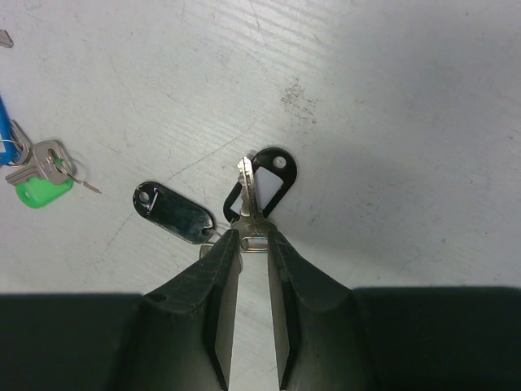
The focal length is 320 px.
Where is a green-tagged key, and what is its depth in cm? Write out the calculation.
Pixel: (37, 191)
Edges: (40, 179), (51, 201)
Size in pixels = sqrt((51 - 40)**2 + (201 - 179)**2) = 25 px
True size ~ 1.5 cm
Depth = focal length * true size / size in pixels = 320 * 1.5 / 25 = 19.2 cm
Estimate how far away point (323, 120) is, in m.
0.137
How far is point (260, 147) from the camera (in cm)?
14.9
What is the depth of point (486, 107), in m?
0.119
